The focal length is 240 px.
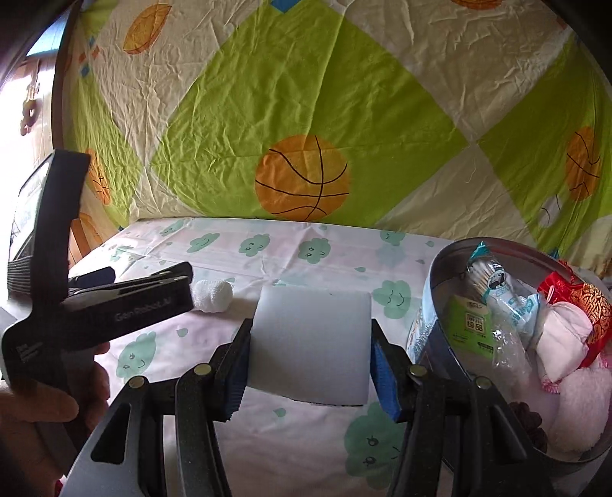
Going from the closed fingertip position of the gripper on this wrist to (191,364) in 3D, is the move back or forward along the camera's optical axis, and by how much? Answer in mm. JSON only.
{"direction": "forward", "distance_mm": 40}

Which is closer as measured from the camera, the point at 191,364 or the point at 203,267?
the point at 191,364

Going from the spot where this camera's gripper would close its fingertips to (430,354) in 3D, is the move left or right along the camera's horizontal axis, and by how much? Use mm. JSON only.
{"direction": "right", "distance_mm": 72}

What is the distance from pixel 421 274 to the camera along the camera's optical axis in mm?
270

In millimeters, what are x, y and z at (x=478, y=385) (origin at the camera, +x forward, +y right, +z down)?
(58, 60, 43)

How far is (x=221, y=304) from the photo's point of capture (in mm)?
211

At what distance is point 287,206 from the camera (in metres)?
0.368

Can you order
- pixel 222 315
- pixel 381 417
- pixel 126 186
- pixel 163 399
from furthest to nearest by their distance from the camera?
pixel 126 186, pixel 222 315, pixel 381 417, pixel 163 399

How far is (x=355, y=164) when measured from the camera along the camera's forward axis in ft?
0.986

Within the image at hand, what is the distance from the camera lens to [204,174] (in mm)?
349

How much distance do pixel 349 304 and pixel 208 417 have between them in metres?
0.078

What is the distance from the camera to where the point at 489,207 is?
0.296 m

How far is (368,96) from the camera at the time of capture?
23.6 centimetres

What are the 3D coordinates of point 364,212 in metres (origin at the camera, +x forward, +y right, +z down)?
(0.356, 0.088, -0.080)

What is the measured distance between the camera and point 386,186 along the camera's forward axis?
0.318m

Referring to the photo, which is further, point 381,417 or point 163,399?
point 381,417

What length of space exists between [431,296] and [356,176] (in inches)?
8.98

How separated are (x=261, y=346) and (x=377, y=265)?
0.224m

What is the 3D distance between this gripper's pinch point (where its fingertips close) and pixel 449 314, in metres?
0.121

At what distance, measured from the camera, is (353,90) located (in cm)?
23.5

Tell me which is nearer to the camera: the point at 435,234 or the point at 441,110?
the point at 441,110

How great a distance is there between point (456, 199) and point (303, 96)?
0.272m

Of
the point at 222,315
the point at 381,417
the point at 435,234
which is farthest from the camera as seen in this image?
the point at 435,234

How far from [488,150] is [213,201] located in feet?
1.513

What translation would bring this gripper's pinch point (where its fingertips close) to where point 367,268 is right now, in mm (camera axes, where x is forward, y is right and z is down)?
(157, 71, -30)

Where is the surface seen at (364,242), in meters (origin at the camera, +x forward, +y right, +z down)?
(0.340, 0.082, -0.031)

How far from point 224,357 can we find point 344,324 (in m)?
0.054
